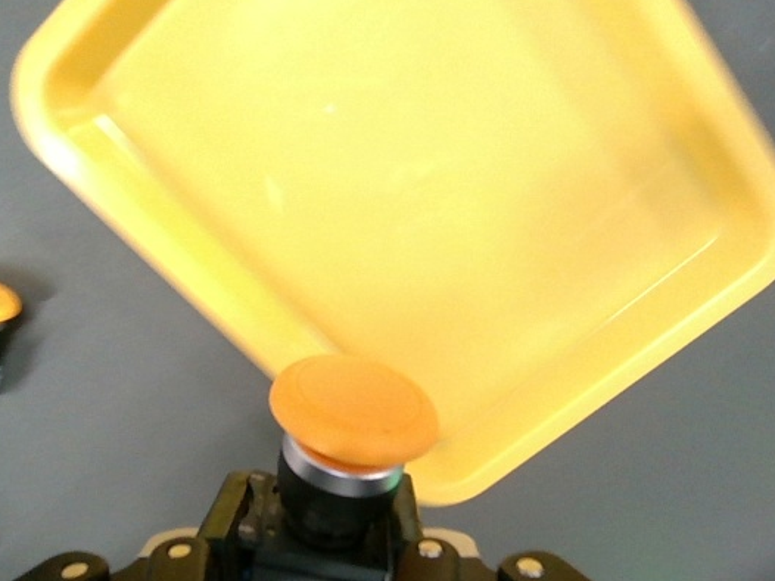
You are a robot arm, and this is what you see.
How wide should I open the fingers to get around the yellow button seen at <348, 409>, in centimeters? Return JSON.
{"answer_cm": 3.7}
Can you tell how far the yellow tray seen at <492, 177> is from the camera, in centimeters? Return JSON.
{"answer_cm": 30.6}
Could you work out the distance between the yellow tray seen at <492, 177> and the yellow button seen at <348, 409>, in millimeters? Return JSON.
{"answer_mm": 217}
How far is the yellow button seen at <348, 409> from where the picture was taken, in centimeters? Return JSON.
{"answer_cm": 12.7}
